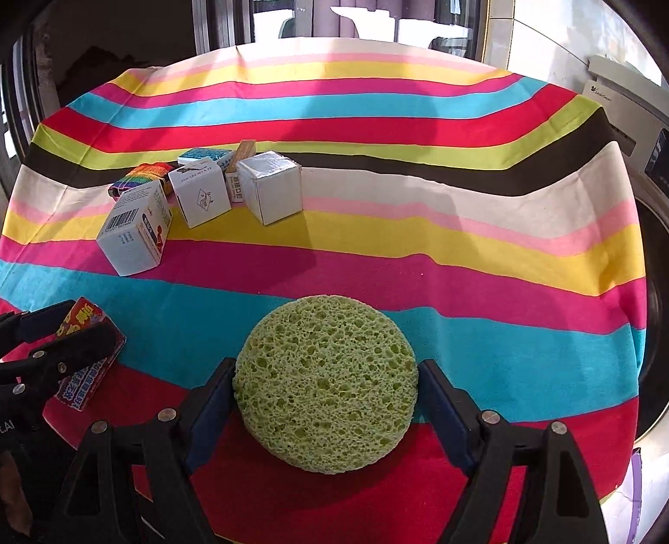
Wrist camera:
**Question:** What's the camera's distance to the point at [478, 327], in millimeters?
**Answer:** 137

**Question:** closer to camera: the point at [414, 212] or the point at [439, 406]?
**Answer:** point at [439, 406]

**Question:** The point at [259, 414] vs the point at [408, 292], which is nearer the lens?
**Answer:** point at [259, 414]

**Question:** At what distance from the camera does the point at [245, 356] appear, in millimeters?
**Answer:** 87

**Question:** What's the depth of the point at [379, 485] in this frame, in millimeters?
**Answer:** 81

